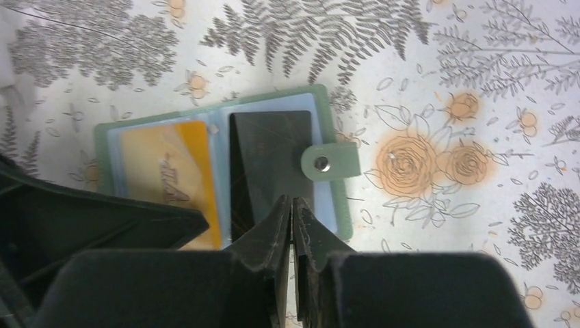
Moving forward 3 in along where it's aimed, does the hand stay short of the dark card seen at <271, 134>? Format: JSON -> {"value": false}
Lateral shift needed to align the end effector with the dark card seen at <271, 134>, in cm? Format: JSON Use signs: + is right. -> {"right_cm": -1.3}
